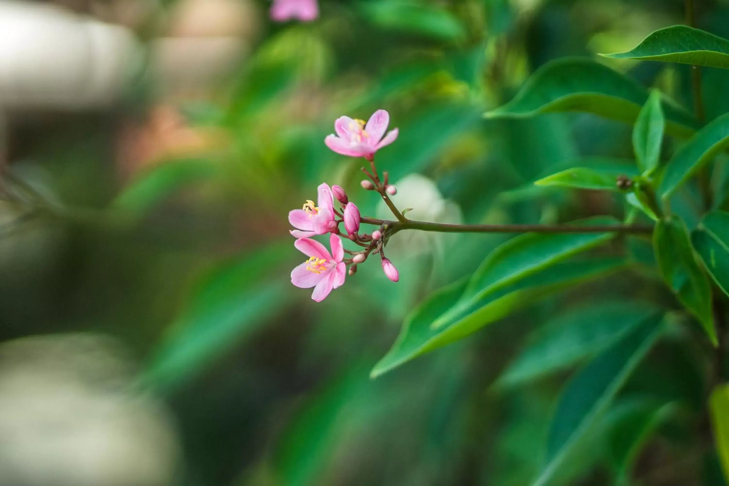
The real-world distance between the pink flower at <361, 135> and the brown stem at <504, 228> is approximately 6.5 cm.
Comparing the pink flower at <361, 135> with the brown stem at <504, 228> by longest dimension, the larger is the brown stem.
At its longest, the green leaf at <482, 308> measures roughly 10.6 cm.
The real width of the brown stem at <504, 228> is roughly 0.2 cm.
